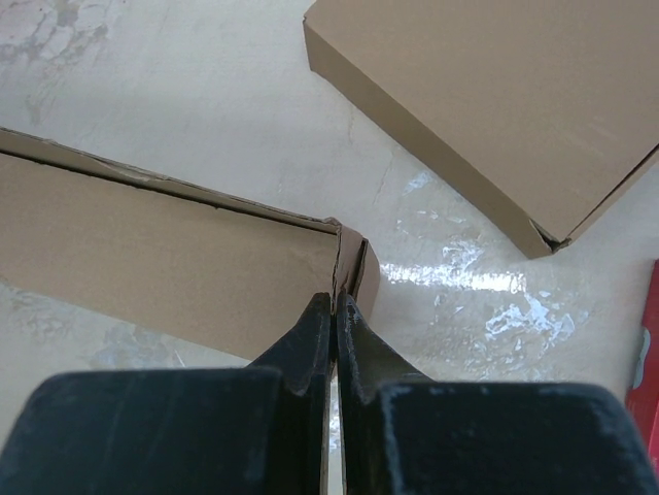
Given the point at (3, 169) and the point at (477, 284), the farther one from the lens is the point at (477, 284).
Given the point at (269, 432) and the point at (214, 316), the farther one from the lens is the point at (214, 316).
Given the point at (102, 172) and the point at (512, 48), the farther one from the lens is the point at (512, 48).
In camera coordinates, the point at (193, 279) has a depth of 185mm.
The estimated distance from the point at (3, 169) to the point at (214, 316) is 138mm.
